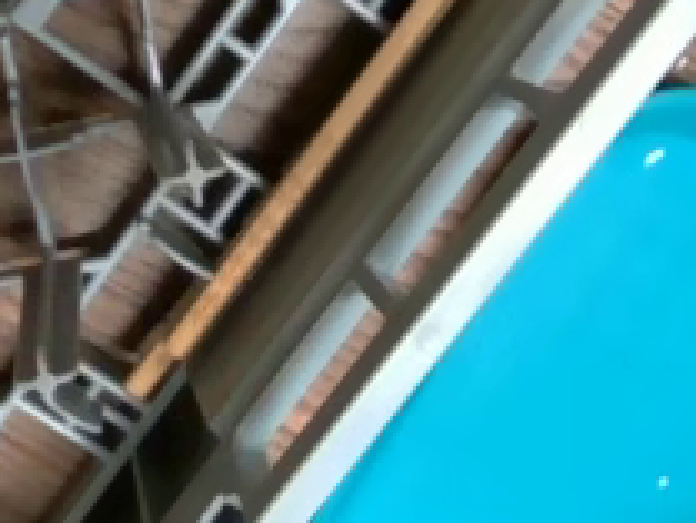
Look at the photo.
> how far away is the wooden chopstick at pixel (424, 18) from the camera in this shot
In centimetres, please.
28.3
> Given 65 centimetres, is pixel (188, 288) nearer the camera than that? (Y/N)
Y
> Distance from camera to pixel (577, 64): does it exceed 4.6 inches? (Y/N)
Y
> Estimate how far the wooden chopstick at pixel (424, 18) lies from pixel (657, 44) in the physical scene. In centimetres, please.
7.9
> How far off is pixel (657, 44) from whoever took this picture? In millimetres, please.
217
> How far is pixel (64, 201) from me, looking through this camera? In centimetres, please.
29.2
